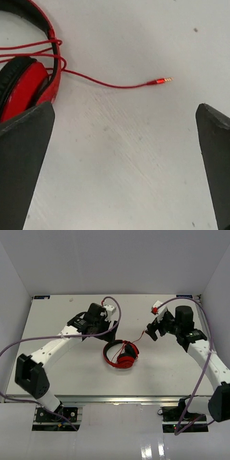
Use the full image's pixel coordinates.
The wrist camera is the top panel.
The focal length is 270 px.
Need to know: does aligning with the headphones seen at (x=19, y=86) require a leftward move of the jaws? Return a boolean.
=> true
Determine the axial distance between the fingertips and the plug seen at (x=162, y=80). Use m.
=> 0.161 m
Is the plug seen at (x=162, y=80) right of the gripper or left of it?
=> right
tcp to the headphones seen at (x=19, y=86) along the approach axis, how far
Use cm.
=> 7.8 cm
